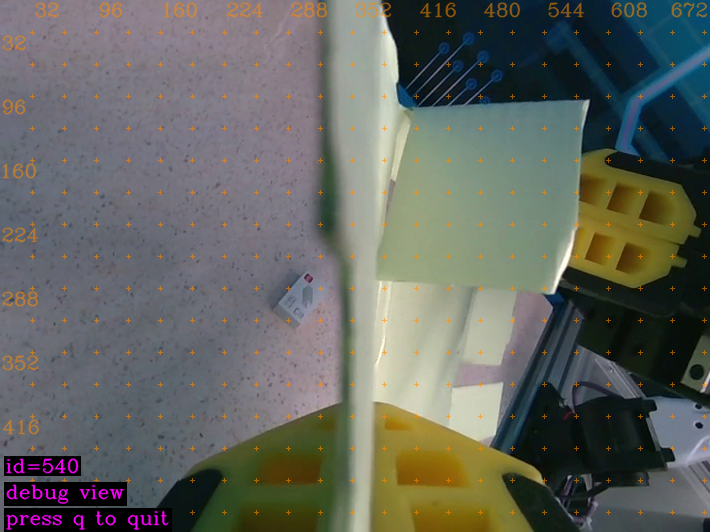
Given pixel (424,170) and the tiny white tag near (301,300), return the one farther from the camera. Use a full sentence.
Depth comparison of pixel (424,170) and the tiny white tag near (301,300): the farther is the tiny white tag near (301,300).
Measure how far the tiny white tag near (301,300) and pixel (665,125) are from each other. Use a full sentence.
The distance separating the tiny white tag near (301,300) and pixel (665,125) is roughly 54.6cm.
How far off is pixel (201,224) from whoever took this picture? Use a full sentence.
The camera's distance to pixel (201,224) comes out to 41.4cm.
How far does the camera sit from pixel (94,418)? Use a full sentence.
The distance between the lens and pixel (94,418) is 30.1cm.
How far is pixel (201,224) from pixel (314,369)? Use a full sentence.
A straight line from pixel (201,224) to pixel (314,369) would be 17.7cm long.
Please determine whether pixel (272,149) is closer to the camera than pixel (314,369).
no
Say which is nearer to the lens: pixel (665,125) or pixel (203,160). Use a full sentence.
From the camera's viewpoint, the closer of pixel (665,125) and pixel (203,160) is pixel (203,160).
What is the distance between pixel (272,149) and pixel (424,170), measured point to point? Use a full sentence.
The direct distance between pixel (272,149) and pixel (424,170) works out to 42.8cm.
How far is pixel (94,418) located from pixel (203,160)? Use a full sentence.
Pixel (94,418) and pixel (203,160) sit about 26.3cm from each other.
